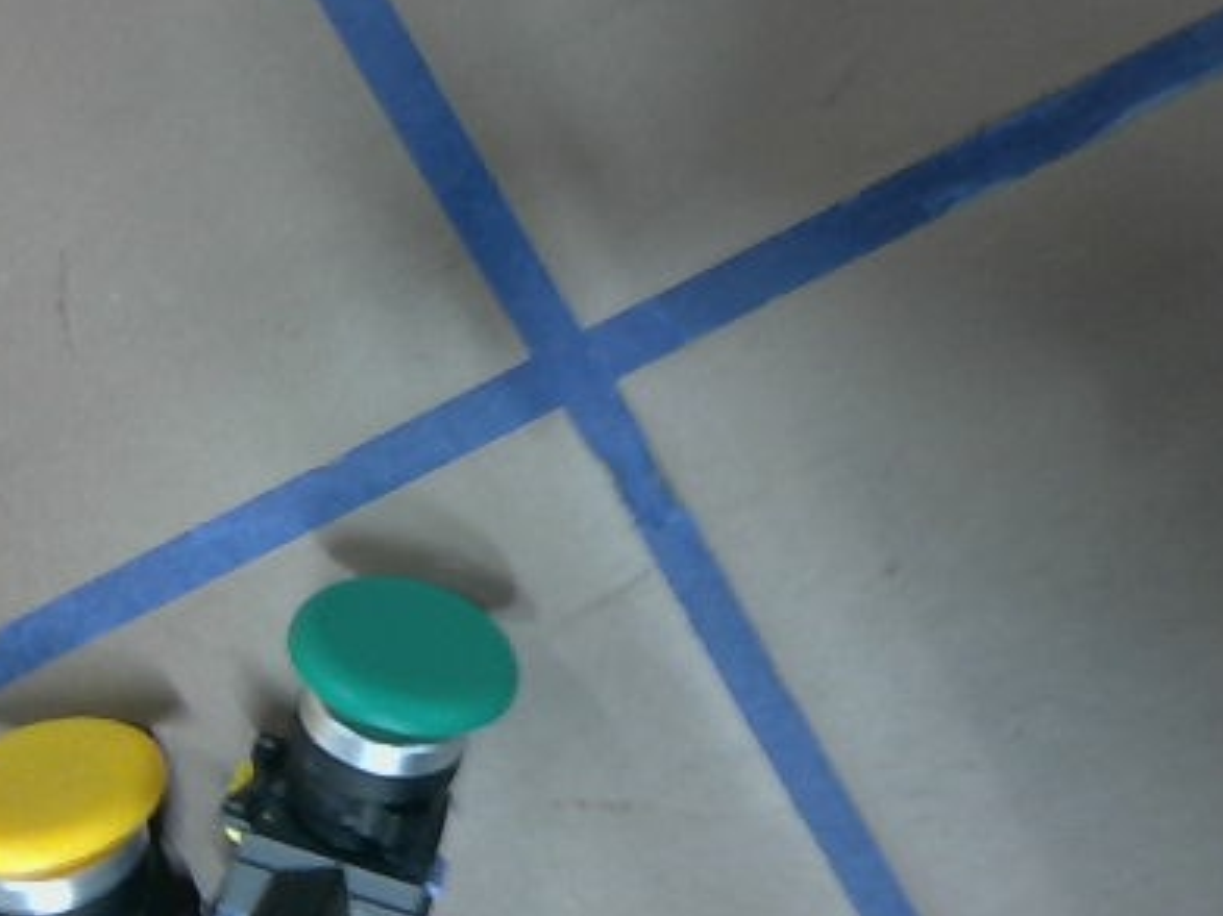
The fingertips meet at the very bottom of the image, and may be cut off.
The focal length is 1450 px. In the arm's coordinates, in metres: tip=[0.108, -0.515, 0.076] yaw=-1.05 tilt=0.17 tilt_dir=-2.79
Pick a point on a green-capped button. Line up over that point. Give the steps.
Green-capped button: pixel (398, 661)
Where the gripper would land: (756, 571)
Error right in the image ≈ -0.058 m
Error up in the image ≈ -0.009 m
Image right, in the arm's axes = (cos(yaw), sin(yaw)) = (cos(-1.05), sin(-1.05)) = (0.498, -0.867)
Image up, in the arm's axes = (-sin(yaw), cos(yaw)) = (0.867, 0.498)
Move = error right × image right + error up × image up = -0.058 × (0.498, -0.867) + (-0.009) × (0.867, 0.498) = (-0.037, 0.046) m
New position = tip + move = (0.108, -0.515) + (-0.037, 0.046) = (0.071, -0.469) m
Distance to move = √((-0.037)² + 0.046²) = 0.059 m
Lined up already (within 0.02 m)? 0.059 ≥ 0.02, so no
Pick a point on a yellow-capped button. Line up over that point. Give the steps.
Yellow-capped button: pixel (45, 792)
Where the gripper would land: (756, 571)
Error right in the image ≈ -0.120 m
Error up in the image ≈ -0.034 m
Image right, in the arm's axes = (cos(yaw), sin(yaw)) = (cos(-1.05), sin(-1.05)) = (0.498, -0.867)
Image up, in the arm's axes = (-sin(yaw), cos(yaw)) = (0.867, 0.498)
Move = error right × image right + error up × image up = -0.120 × (0.498, -0.867) + (-0.034) × (0.867, 0.498) = (-0.089, 0.087) m
New position = tip + move = (0.108, -0.515) + (-0.089, 0.087) = (0.019, -0.428) m
Distance to move = √((-0.089)² + 0.087²) = 0.124 m
Lined up already (within 0.02 m)? 0.124 ≥ 0.02, so no
